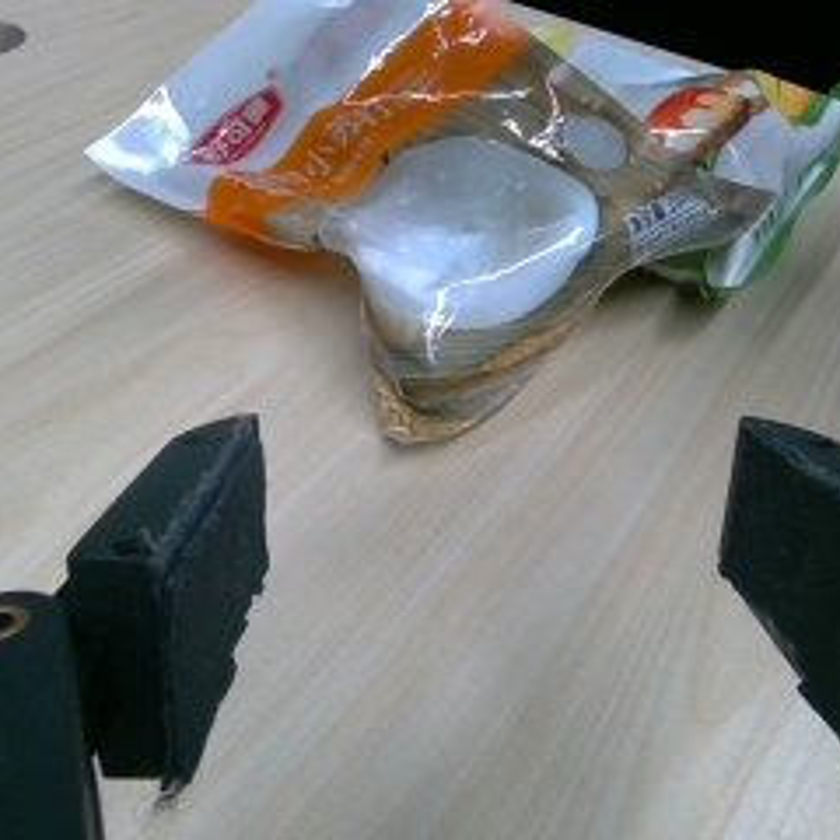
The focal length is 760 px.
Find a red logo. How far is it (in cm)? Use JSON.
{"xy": [236, 131], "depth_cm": 29.7}
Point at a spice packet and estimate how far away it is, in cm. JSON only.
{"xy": [376, 131], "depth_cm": 27.8}
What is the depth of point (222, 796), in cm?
16.0
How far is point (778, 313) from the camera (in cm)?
27.8
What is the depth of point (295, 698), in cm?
17.5
